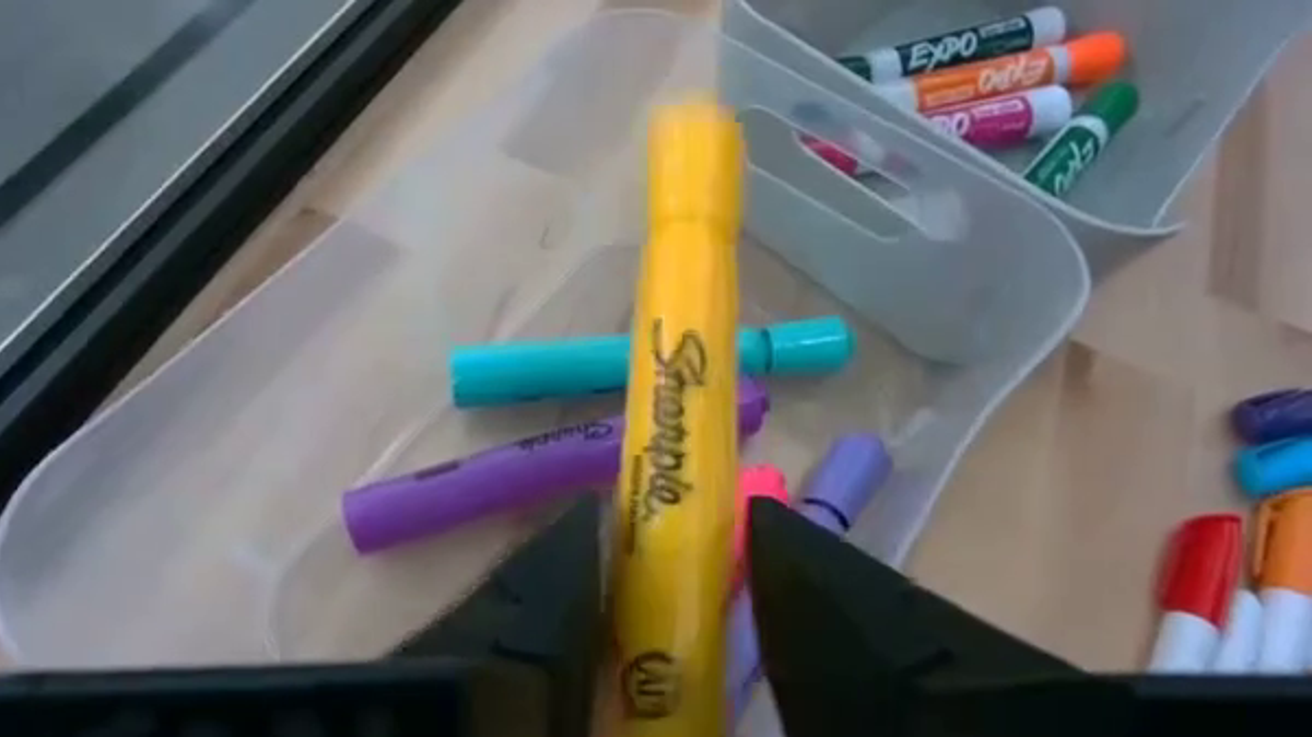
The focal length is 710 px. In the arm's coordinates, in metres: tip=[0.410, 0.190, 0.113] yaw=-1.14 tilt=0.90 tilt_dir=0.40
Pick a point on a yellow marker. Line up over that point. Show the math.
Yellow marker: pixel (678, 329)
Going straight down, the gripper lands at: (684, 523)
Offset right in the picture ≈ -0.001 m
Offset up in the picture ≈ 0.026 m
Picture right, in the arm's axes = (cos(yaw), sin(yaw)) = (cos(-1.14), sin(-1.14)) = (0.418, -0.909)
Picture up, in the arm's axes = (-sin(yaw), cos(yaw)) = (0.909, 0.418)
Move = offset right × picture right + offset up × picture up = -0.001 × (0.418, -0.909) + 0.026 × (0.909, 0.418) = (0.023, 0.012) m
Target = tip + move = (0.410, 0.190) + (0.023, 0.012) = (0.433, 0.202) m
Distance to move = √(0.023² + 0.012²) = 0.026 m
Lined up already (within 0.02 m)? 0.026 ≥ 0.02, so no
